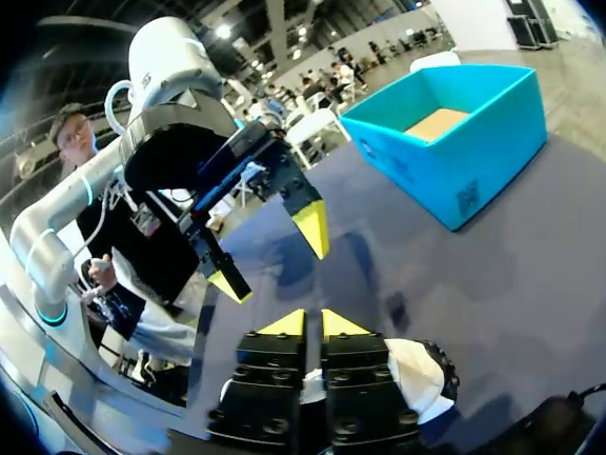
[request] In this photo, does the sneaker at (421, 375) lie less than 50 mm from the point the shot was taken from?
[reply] No.
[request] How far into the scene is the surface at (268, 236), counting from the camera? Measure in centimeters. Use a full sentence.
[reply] From the lens, the surface at (268, 236) is about 64 cm away.
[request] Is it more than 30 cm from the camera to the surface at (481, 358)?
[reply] No.
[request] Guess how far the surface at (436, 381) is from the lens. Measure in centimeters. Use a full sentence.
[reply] In camera coordinates, the surface at (436, 381) has a depth of 10 cm.
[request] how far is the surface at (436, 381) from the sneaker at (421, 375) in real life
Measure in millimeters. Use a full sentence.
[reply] The sneaker at (421, 375) and the surface at (436, 381) sit about 18 mm from each other.
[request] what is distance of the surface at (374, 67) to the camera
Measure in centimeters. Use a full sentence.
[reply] The camera sees the surface at (374, 67) at a depth of 510 cm.
